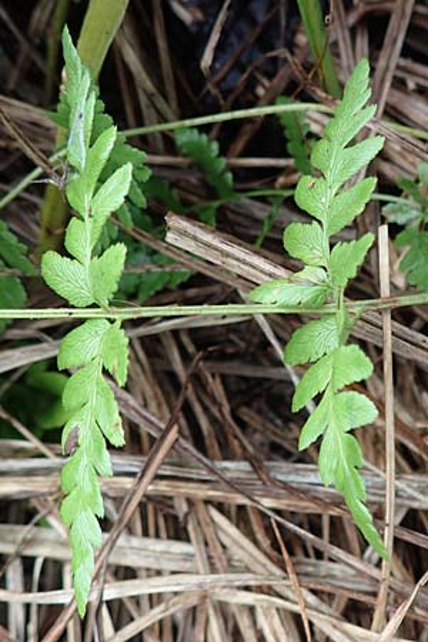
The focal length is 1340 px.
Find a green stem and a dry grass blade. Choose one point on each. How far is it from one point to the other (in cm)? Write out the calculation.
Green stem: at (227, 117), depth ~ 28.0 cm
Dry grass blade: at (390, 434), depth ~ 25.7 cm
Offset across the image ~ 7.1 cm
Depth offset = 28.0 - 25.7 = 2.3 cm
Distance = sqrt(offset across the image**2 + depth offset**2) = sqrt(7.1**2 + 2.3**2) = 7.5 cm
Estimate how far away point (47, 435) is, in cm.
30.5
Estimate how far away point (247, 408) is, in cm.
30.7
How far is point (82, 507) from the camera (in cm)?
23.4
